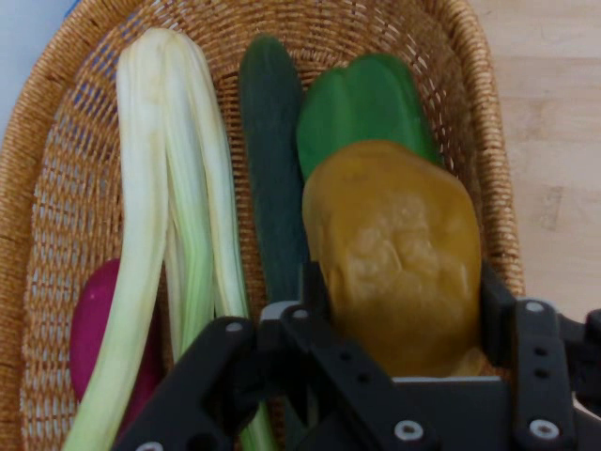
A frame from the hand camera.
please estimate depth for pixel x=393, y=201
Measure in m. Format: JSON

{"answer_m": 0.162}

From where this photo was taken, how far away is pixel x=205, y=158 in m? Format: JSON

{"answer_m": 0.292}

What's the distance from my viewpoint to pixel x=497, y=321 in m? Format: JSON

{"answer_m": 0.152}

How far off is pixel x=146, y=83 from whoever took this picture in m? Format: JSON

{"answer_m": 0.289}

Figure out whether pixel x=87, y=84 or pixel x=386, y=322 is nearer the camera. Format: JSON

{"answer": "pixel x=386, y=322"}

Camera-to-pixel x=197, y=194 range in m? Format: JSON

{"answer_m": 0.283}

Could you tell me how far apart pixel x=386, y=322 and pixel x=393, y=201 really are in m? Format: JSON

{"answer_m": 0.034}

